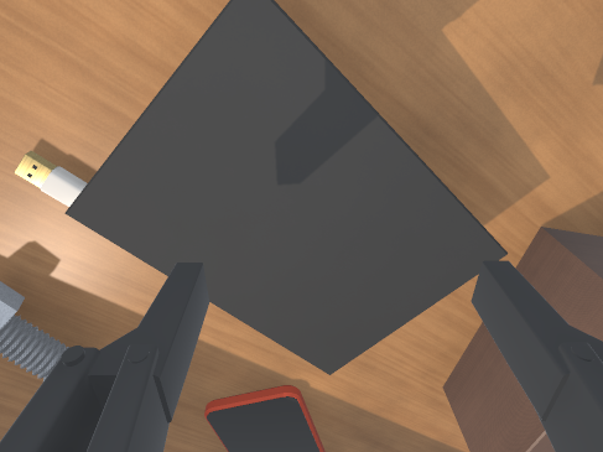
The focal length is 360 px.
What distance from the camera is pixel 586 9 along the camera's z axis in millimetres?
138

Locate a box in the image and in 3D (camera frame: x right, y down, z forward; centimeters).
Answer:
(284, 192), at (-0.7, -1.4, 14.2)

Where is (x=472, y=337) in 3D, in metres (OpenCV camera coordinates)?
(0.112, 0.072, 0.240)

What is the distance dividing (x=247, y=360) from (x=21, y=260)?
0.141m

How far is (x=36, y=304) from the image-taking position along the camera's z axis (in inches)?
8.10

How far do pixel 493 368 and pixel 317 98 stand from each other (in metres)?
0.192

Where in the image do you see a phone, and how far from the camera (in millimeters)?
(273, 442), 279 millimeters

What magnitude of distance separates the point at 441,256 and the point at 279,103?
100 millimetres

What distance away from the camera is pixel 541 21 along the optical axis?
14.0cm

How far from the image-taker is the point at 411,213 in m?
0.151

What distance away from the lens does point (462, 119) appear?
16.0cm

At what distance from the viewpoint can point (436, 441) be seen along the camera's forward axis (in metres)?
0.307

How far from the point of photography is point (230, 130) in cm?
12.8

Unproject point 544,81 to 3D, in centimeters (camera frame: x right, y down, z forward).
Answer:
(10.6, -6.4, 15.3)

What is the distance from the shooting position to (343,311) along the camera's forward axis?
0.180 m

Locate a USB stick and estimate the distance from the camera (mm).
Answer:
(50, 178), 158 mm
